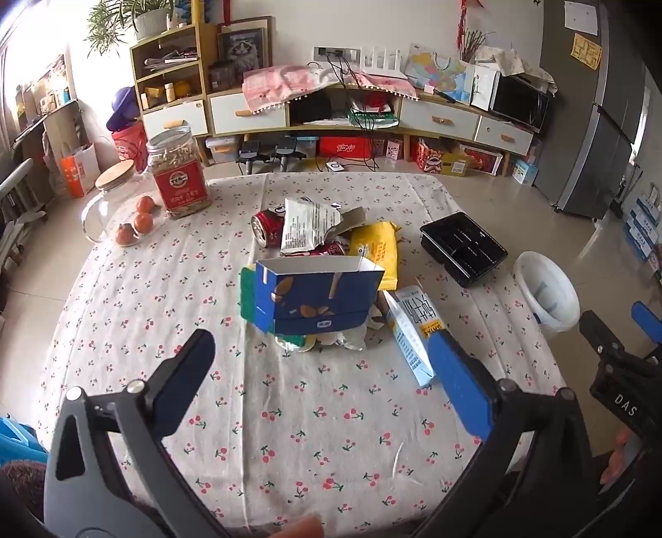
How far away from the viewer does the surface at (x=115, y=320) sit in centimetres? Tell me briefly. Estimated at 26.6 centimeters.
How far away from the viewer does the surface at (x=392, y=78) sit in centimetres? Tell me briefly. Estimated at 99.8 centimeters.
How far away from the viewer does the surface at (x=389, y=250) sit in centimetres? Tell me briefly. Estimated at 30.4 centimeters.
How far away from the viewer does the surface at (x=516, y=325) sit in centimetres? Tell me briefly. Estimated at 27.8 centimeters.
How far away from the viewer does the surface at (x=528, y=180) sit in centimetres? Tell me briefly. Estimated at 128.1 centimeters.
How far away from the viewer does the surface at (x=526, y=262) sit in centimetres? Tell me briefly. Estimated at 40.6 centimeters.
